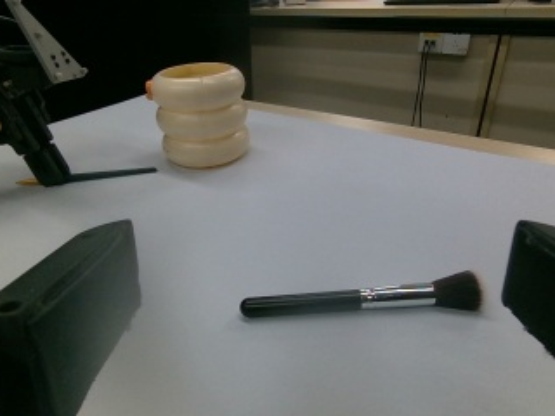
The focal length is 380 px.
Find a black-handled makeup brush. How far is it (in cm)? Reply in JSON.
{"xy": [359, 300], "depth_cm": 23.2}
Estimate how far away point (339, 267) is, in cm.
27.2
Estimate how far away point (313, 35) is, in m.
1.587
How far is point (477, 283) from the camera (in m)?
0.229
